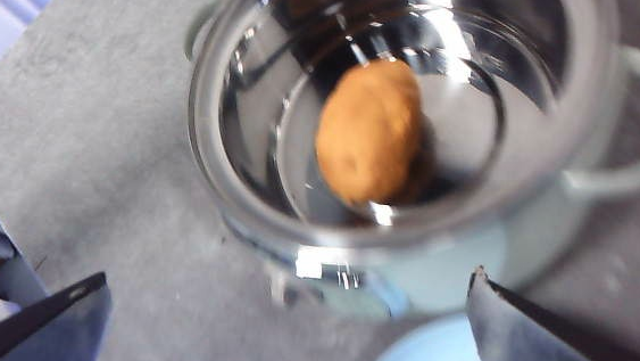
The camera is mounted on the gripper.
What distance along the pointing axis separates the jaws from the potato, in cm? A rough figure will do.
17
State the lateral offset of the potato with respect to the gripper tips. Give it in cm. A rough figure will do.
right by 5
